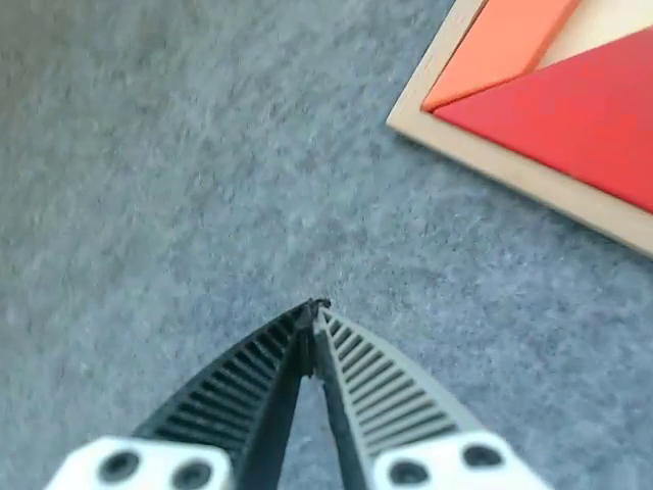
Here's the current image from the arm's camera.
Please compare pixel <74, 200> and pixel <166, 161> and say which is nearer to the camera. pixel <166, 161>
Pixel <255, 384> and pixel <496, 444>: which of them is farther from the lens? pixel <255, 384>
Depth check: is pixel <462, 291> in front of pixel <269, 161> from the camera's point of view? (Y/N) Y
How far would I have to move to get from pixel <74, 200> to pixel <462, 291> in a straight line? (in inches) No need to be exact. 9
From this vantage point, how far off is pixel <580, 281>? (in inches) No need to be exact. 5
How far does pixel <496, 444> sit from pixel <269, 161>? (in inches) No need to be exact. 6
